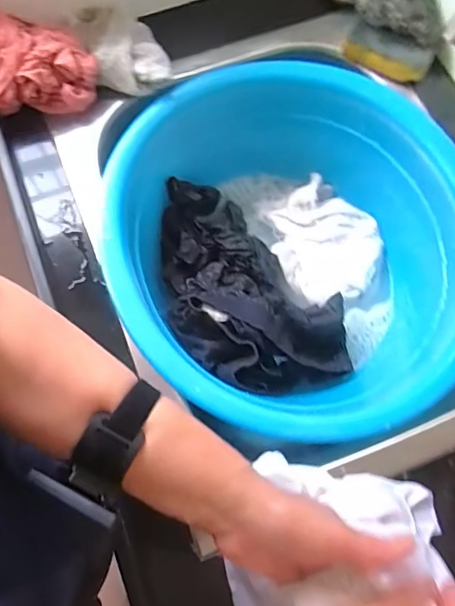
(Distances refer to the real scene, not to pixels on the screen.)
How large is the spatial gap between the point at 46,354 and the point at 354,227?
0.516 metres

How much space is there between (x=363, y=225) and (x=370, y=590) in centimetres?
48.8

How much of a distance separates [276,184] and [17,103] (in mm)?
375

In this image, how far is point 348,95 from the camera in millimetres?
602

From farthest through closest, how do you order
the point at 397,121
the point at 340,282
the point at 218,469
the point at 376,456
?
the point at 340,282, the point at 397,121, the point at 376,456, the point at 218,469

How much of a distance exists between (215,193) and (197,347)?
0.240m

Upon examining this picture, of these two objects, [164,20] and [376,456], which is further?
[164,20]

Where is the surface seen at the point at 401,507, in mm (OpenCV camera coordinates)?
(157, 185, 418)

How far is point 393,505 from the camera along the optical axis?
0.418m

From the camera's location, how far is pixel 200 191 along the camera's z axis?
2.135 feet

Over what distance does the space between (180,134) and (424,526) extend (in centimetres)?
54.0

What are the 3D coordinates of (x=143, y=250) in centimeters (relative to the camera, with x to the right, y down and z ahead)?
(-11.5, -7.1, 62.8)

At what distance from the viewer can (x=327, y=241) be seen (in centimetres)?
68.4

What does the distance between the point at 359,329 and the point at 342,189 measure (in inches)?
8.62

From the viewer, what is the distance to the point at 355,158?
26.96 inches

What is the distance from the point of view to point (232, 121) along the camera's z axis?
65.7cm

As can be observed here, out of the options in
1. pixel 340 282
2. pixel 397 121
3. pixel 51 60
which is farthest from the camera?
pixel 340 282

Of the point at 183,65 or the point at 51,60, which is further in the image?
the point at 183,65

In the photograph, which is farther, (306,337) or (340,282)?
(340,282)

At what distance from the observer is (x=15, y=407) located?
27.4cm

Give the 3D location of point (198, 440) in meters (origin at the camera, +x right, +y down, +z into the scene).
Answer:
(-0.020, 0.093, 0.310)

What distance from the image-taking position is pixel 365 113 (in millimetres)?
611

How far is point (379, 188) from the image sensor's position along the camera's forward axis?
27.24 inches
